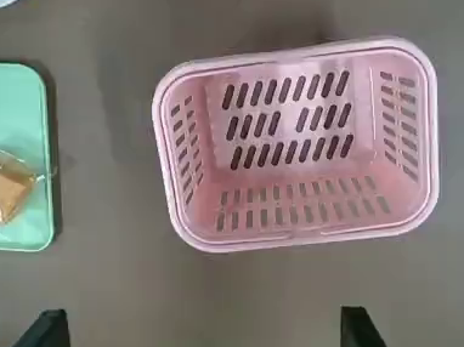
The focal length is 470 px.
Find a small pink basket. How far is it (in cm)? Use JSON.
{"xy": [296, 147], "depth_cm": 62.1}
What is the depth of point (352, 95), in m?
0.600
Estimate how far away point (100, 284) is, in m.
0.688
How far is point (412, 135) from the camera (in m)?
0.496
